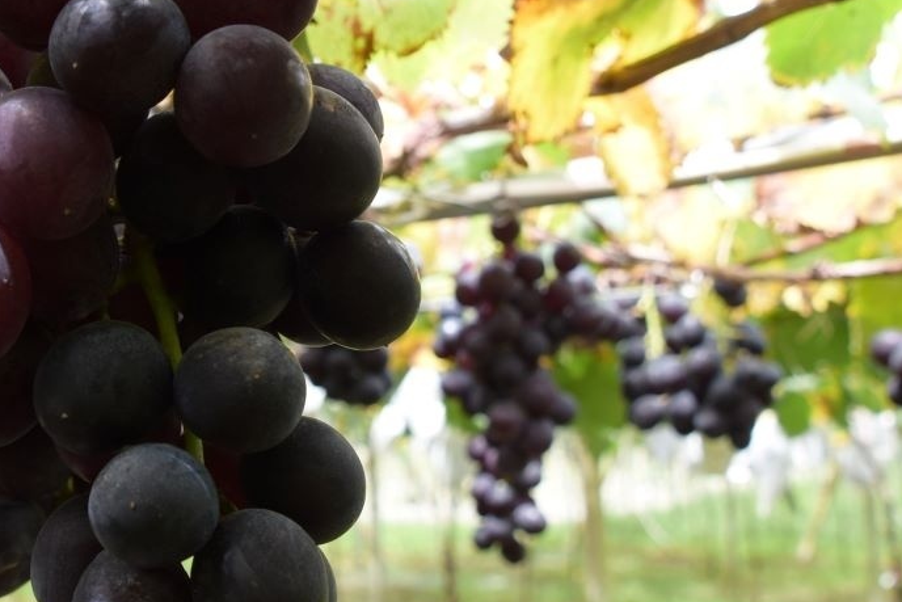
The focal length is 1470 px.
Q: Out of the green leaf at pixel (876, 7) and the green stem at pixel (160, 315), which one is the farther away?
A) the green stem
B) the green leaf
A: B) the green leaf
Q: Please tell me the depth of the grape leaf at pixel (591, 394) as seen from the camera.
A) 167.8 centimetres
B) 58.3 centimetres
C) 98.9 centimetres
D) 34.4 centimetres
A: C) 98.9 centimetres
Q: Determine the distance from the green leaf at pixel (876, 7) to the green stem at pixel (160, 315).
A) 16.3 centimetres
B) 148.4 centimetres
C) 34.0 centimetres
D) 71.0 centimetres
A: C) 34.0 centimetres
